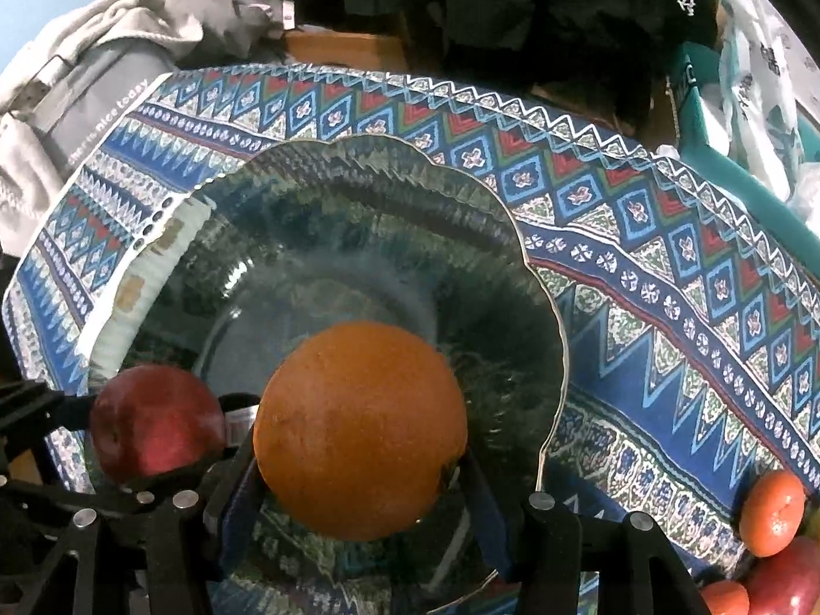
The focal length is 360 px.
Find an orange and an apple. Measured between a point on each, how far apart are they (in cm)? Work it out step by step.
Orange: at (362, 421), depth: about 8.6 cm
Apple: at (156, 419), depth: about 13.7 cm
Gap in the image plane: about 9.1 cm
Depth gap = 13.7 - 8.6 = 5.1 cm
Distance = sqrt(gap in the image plane^2 + depth gap^2) = sqrt(9.1^2 + 5.1^2) = 10.4 cm
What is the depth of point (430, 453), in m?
0.089
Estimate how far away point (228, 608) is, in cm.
14.4
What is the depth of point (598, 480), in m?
0.117
